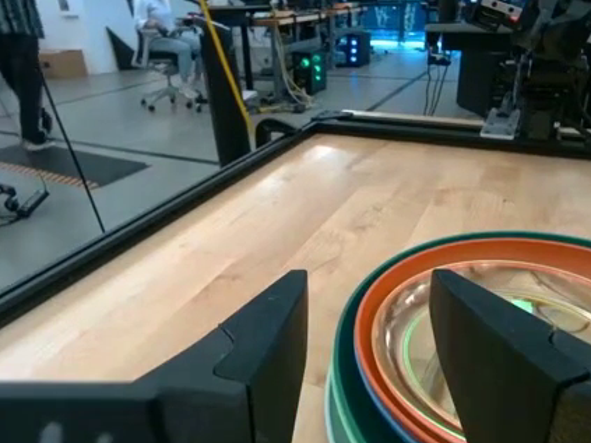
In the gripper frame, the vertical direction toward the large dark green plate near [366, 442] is down.
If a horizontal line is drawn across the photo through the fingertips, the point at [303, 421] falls below it.
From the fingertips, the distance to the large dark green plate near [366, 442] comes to 125mm.
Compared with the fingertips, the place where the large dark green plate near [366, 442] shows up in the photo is lower.
